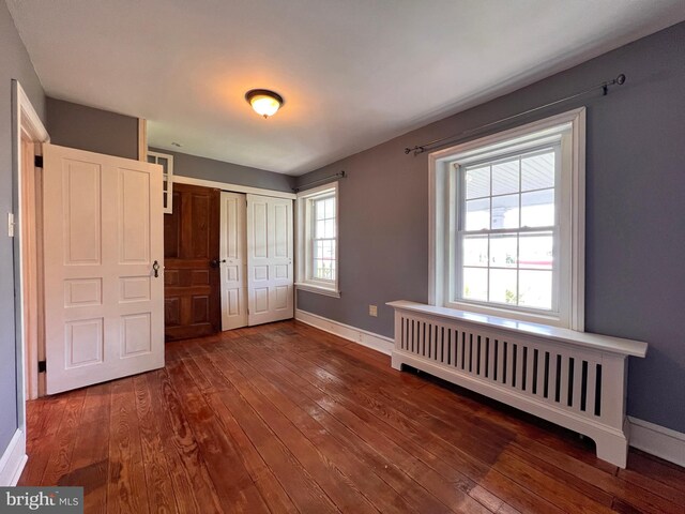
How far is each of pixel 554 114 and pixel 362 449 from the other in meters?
2.64

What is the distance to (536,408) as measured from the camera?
195 centimetres

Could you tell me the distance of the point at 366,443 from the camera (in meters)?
1.76

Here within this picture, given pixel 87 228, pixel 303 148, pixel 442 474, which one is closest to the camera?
pixel 442 474

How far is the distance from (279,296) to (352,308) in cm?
151

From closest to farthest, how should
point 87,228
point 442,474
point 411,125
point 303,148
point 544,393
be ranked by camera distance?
point 442,474 → point 544,393 → point 87,228 → point 411,125 → point 303,148

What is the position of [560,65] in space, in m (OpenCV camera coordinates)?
(1.52, -1.33, 1.98)

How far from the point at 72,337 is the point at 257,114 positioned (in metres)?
2.54

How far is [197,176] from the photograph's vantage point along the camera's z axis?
154 inches

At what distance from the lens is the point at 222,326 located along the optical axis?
4160 mm

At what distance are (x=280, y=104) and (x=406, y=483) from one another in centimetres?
286

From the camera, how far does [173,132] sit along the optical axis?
123 inches

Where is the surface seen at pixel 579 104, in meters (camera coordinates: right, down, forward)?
(1.63, -1.05, 1.95)

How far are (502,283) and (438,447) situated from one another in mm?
1468

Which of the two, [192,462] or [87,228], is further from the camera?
[87,228]

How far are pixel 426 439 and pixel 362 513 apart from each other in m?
0.68

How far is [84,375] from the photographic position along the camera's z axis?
2459 mm

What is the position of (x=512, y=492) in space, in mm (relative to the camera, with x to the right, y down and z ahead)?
(846, 1172, 1418)

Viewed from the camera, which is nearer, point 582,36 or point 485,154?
point 582,36

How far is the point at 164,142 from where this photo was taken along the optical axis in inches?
135

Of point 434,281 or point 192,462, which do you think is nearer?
point 192,462

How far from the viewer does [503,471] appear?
61.0 inches

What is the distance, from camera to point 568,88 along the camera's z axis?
200cm
